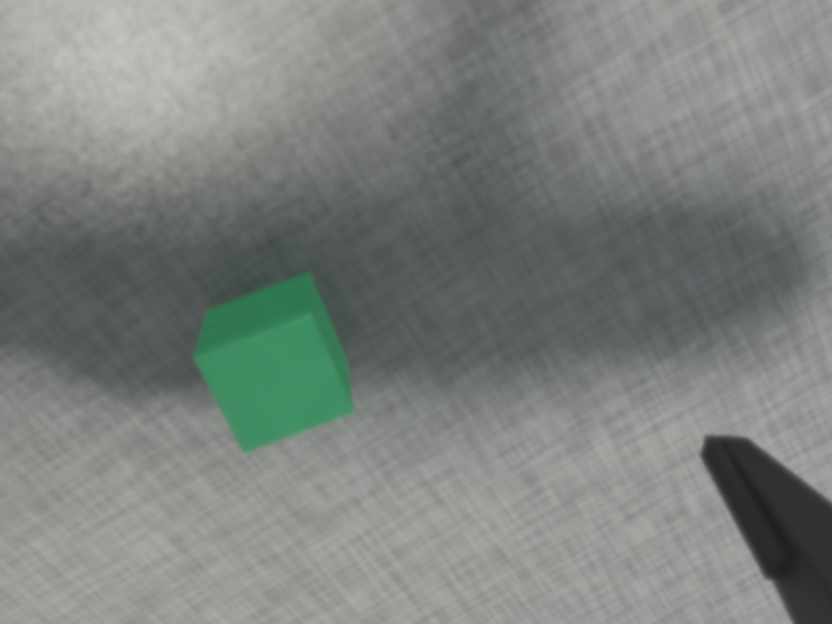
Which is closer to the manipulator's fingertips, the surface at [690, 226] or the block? The block
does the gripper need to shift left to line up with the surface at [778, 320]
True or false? False
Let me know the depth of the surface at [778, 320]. 14.9 centimetres
